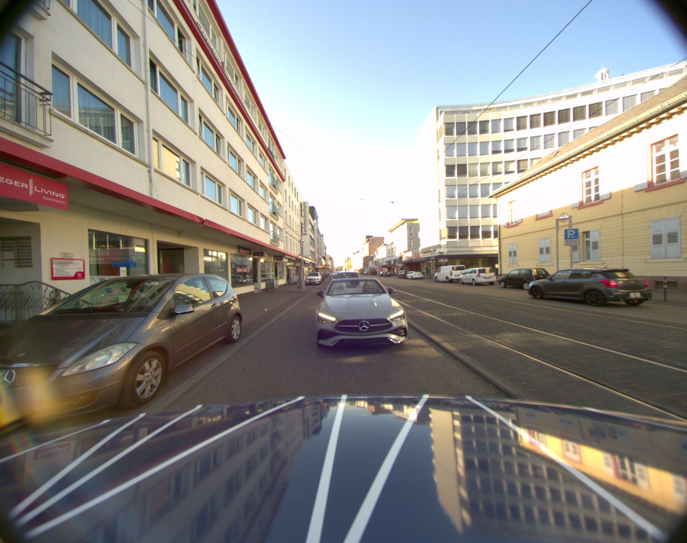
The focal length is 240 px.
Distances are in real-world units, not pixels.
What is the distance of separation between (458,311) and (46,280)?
455 inches

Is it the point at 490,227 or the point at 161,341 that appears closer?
the point at 161,341

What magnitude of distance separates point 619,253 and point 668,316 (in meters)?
9.31

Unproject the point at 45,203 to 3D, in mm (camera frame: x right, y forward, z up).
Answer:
(-5259, 4233, 1236)

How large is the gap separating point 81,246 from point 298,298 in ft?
34.1

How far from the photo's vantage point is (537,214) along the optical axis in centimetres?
1993

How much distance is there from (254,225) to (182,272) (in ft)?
27.5

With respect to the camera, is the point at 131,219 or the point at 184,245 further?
the point at 184,245

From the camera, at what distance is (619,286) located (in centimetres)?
835

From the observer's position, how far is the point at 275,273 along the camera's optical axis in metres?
26.2

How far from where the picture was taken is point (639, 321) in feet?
22.9

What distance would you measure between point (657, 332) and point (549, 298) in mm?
5570

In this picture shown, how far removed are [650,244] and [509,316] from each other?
1245cm

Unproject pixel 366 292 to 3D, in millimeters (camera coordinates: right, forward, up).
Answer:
(605, 6671, -489)

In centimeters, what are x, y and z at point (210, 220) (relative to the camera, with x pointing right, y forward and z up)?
(-684, 1230, 274)

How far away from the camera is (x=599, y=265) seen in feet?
50.3

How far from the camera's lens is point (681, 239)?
457 inches

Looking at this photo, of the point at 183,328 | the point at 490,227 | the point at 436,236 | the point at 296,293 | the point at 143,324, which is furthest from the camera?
the point at 436,236

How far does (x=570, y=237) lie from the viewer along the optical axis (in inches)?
526

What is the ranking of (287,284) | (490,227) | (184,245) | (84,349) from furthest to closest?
(490,227) → (287,284) → (184,245) → (84,349)

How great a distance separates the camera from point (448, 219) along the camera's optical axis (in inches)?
1466

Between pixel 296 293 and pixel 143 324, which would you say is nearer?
pixel 143 324

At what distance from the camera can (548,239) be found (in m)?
19.0
